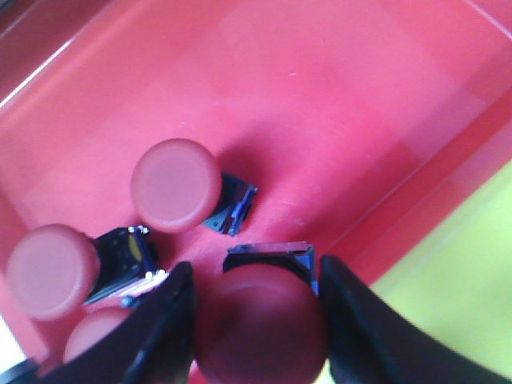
**Question:** If this picture were projected onto a screen, which side would the red plastic tray @ (336, 96) be on for the audience in front: left or right?
Options: right | left
**Answer:** right

**Question:** In image pixels, stepping by dx = x of the red button @ (258, 331) minus x of the red round-capped buttons @ (177, 186) moves you which way, left or right?
Options: right | left
**Answer:** right

**Question:** Suppose a robot drags the red plastic tray @ (336, 96) a little to the left. Relative to the image, is that toward the centre or away from the centre?
Options: away from the centre | toward the centre
**Answer:** toward the centre

**Question:** Taking horizontal pixel position as a number rising toward the right, does the red button @ (258, 331) score higher than the red round-capped buttons @ (177, 186)?
Options: no | yes
**Answer:** yes

